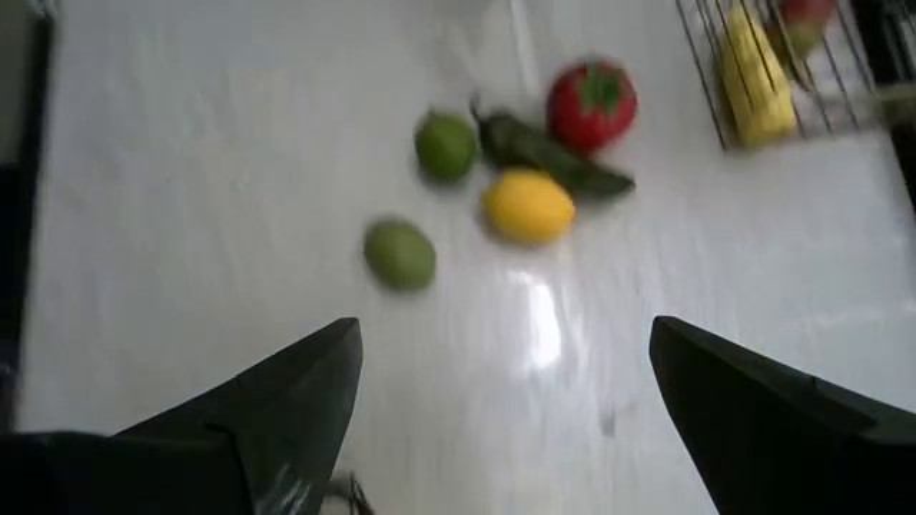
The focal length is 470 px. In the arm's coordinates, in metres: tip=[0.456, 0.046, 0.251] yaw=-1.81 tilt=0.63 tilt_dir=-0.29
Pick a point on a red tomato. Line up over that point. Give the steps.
Red tomato: at (593, 93)
Going straight down, the gripper lands at: (466, 375)
Offset right in the image ~ 0.089 m
Offset up in the image ~ 0.199 m
Image right, in the arm's axes = (cos(yaw), sin(yaw)) = (cos(-1.81), sin(-1.81)) = (-0.237, -0.972)
Image up, in the arm's axes = (-sin(yaw), cos(yaw)) = (0.972, -0.237)
Move = offset right * image right + offset up * image up = 0.089 * (-0.237, -0.972) + 0.199 * (0.972, -0.237) = (0.172, -0.134) m
Goal = tip + move = (0.456, 0.046) + (0.172, -0.134) = (0.628, -0.088) m
Distance to move = sqrt(0.172**2 + (-0.134)**2) = 0.218 m
Lined up to begin with (within 0.02 m)? 0.218 >= 0.02, so no
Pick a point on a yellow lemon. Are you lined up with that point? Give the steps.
Yellow lemon: at (530, 206)
Going straight down, the gripper lands at: (466, 375)
Offset right in the image ~ 0.043 m
Offset up in the image ~ 0.116 m
Image right, in the arm's axes = (cos(yaw), sin(yaw)) = (cos(-1.81), sin(-1.81)) = (-0.237, -0.972)
Image up, in the arm's axes = (-sin(yaw), cos(yaw)) = (0.972, -0.237)
Move = offset right * image right + offset up * image up = 0.043 * (-0.237, -0.972) + 0.116 * (0.972, -0.237) = (0.103, -0.069) m
Goal = tip + move = (0.456, 0.046) + (0.103, -0.069) = (0.559, -0.023) m
Distance to move = sqrt(0.103**2 + (-0.069)**2) = 0.124 m
Lined up (within 0.02 m)? 0.124 >= 0.02, so no
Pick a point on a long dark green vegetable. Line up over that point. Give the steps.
Long dark green vegetable: at (517, 145)
Going straight down, the gripper lands at: (466, 375)
Offset right in the image ~ 0.036 m
Offset up in the image ~ 0.168 m
Image right, in the arm's axes = (cos(yaw), sin(yaw)) = (cos(-1.81), sin(-1.81)) = (-0.237, -0.972)
Image up, in the arm's axes = (-sin(yaw), cos(yaw)) = (0.972, -0.237)
Move = offset right * image right + offset up * image up = 0.036 * (-0.237, -0.972) + 0.168 * (0.972, -0.237) = (0.155, -0.075) m
Goal = tip + move = (0.456, 0.046) + (0.155, -0.075) = (0.611, -0.029) m
Distance to move = sqrt(0.155**2 + (-0.075)**2) = 0.172 m
Lined up to begin with (within 0.02 m)? 0.172 >= 0.02, so no
